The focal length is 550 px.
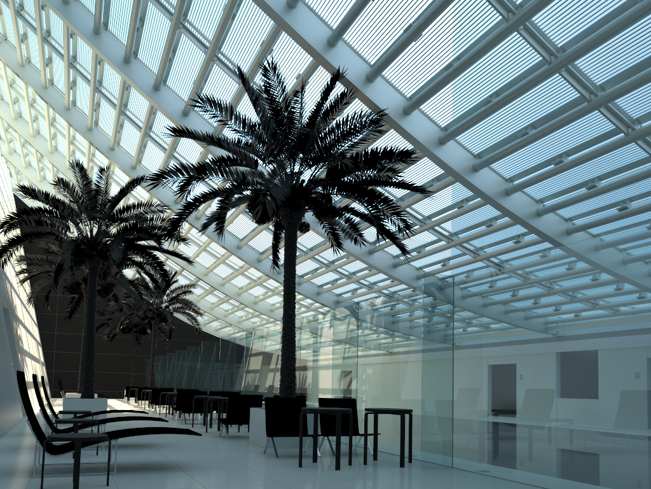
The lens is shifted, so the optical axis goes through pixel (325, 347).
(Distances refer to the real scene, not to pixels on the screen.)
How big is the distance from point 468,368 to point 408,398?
151 cm

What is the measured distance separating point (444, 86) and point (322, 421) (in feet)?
20.8

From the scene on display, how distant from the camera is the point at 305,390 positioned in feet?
40.9

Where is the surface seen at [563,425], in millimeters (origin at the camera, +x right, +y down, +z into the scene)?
(2534, 827, 5899)

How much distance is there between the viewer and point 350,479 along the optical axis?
20.9 feet

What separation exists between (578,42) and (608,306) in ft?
17.6

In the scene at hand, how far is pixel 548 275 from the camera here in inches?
244

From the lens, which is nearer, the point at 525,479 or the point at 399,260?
the point at 525,479

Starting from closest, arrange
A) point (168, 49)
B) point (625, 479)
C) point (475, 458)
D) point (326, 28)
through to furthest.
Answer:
point (625, 479) → point (475, 458) → point (326, 28) → point (168, 49)

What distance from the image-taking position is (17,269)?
25034 millimetres

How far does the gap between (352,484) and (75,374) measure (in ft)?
114

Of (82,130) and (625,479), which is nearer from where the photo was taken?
(625,479)

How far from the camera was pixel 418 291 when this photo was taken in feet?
28.0

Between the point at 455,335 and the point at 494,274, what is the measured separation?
3.49ft

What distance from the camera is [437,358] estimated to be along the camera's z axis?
756cm

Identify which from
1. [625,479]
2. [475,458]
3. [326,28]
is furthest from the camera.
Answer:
[326,28]

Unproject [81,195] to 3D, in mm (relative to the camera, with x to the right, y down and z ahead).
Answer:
(-5773, -3594, 13124)

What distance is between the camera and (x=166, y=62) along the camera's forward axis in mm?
13720

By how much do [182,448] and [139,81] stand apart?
1084 cm

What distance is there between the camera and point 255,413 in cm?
1008

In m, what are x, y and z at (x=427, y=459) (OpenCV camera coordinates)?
(1.36, 1.49, 7.41)

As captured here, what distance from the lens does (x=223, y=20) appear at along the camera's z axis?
1130cm
